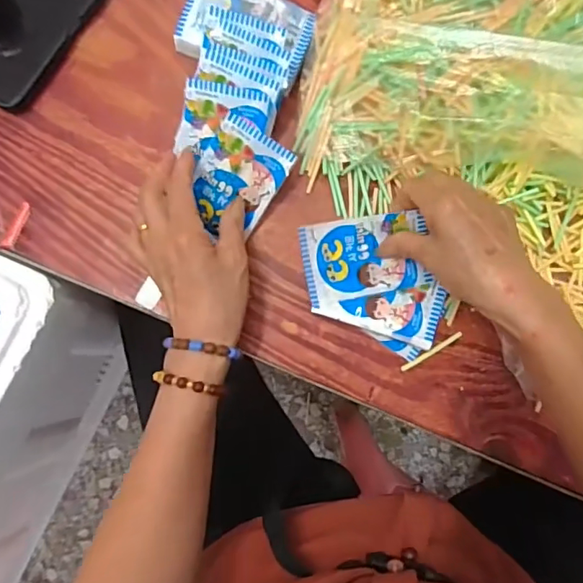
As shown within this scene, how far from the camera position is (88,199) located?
0.461m

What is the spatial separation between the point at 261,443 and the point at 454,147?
37.2 cm

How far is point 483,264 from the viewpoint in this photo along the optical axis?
34.4cm

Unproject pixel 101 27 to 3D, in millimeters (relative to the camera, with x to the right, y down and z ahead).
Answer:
(-160, -230, 481)

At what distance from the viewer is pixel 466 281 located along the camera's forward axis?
1.157 feet

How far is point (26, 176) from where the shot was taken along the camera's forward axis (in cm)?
46.4

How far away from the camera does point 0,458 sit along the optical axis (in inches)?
18.72

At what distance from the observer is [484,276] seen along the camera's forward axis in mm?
343

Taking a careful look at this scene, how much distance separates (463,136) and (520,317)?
0.167m

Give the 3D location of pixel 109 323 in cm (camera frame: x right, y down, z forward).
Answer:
(-18.4, 3.4, 57.5)

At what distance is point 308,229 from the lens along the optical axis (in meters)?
0.417

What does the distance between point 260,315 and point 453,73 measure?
0.817 ft

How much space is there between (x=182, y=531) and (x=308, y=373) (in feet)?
0.487

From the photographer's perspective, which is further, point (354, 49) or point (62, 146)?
point (62, 146)

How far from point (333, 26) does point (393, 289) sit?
8.98 inches

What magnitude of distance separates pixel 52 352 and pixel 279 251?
0.701 ft

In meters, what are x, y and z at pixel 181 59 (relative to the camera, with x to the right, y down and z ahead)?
(-0.091, -0.202, 0.472)

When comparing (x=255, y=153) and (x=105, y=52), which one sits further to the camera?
(x=105, y=52)

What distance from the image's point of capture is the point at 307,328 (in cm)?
44.3

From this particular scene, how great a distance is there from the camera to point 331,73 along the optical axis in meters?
0.440
